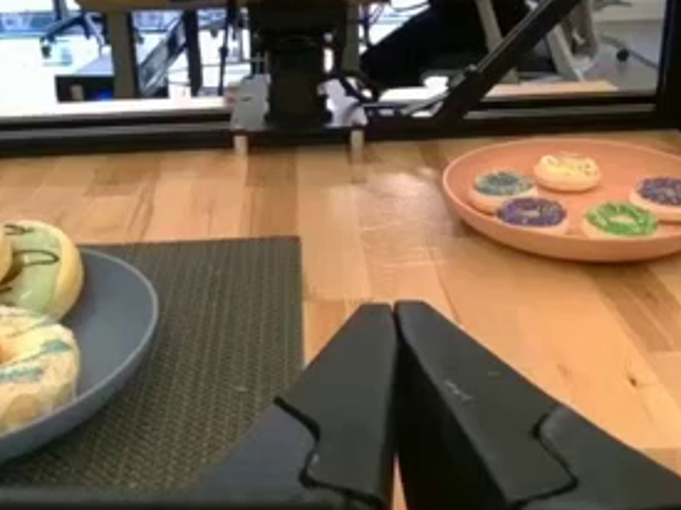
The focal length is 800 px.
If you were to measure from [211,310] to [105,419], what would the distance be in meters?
0.104

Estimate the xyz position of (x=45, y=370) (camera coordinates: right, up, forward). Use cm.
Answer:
(-13.1, -5.1, 35.8)

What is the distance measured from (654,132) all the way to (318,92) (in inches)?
12.72

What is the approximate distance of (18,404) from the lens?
34.3 cm

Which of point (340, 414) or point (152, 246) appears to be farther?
point (152, 246)

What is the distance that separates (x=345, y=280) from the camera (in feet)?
1.602

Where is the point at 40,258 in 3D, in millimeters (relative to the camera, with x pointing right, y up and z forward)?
(-163, -2, 432)

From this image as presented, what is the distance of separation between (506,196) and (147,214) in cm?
26.5

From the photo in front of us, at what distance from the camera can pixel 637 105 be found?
777mm

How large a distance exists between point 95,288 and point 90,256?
0.024 metres

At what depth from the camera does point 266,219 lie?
0.585 m

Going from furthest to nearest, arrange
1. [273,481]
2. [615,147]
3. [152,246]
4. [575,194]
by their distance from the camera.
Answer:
1. [615,147]
2. [575,194]
3. [152,246]
4. [273,481]

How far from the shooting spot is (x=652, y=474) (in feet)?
0.207

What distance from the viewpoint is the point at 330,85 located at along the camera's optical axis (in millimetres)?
778

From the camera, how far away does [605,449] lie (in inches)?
2.64

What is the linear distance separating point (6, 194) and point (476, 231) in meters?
0.382

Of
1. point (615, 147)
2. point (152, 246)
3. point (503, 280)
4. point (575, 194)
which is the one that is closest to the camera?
point (503, 280)

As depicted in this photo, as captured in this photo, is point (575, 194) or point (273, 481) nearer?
point (273, 481)

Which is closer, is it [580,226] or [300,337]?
[300,337]

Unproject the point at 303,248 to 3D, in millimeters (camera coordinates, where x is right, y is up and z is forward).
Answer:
(-25, 5, 532)

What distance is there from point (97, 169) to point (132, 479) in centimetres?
42.2

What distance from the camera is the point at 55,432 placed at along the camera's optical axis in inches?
13.76

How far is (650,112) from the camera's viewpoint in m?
0.765
